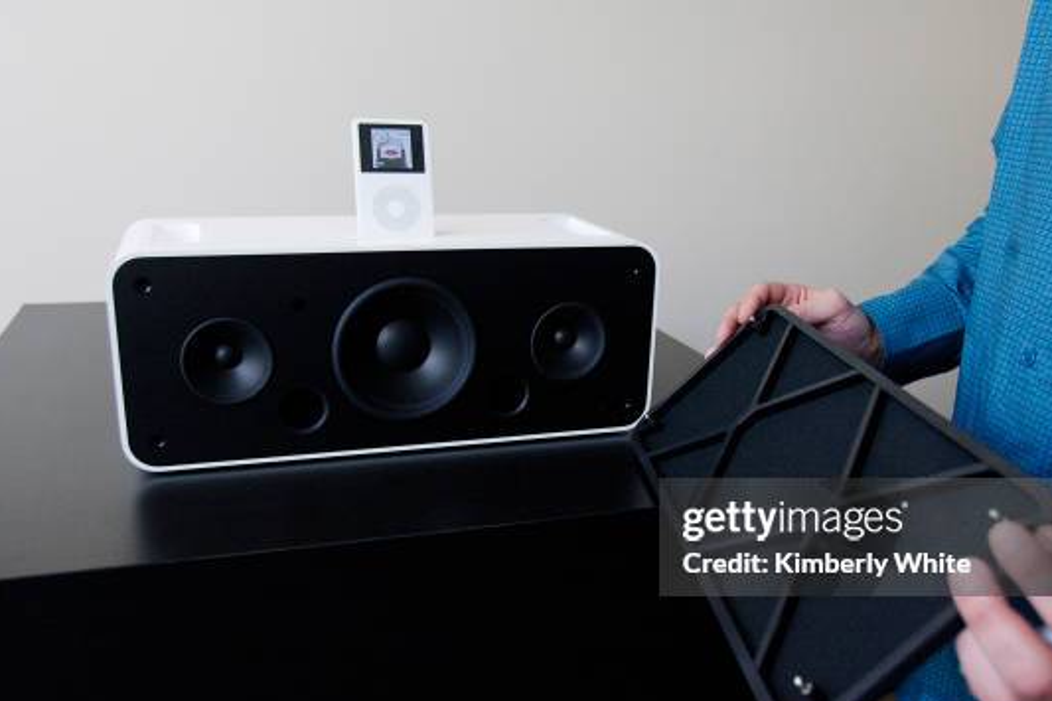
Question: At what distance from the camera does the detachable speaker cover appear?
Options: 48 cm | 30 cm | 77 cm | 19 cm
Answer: 77 cm

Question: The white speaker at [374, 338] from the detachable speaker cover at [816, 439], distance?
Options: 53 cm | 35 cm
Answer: 35 cm

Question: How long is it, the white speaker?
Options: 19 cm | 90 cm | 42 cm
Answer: 42 cm

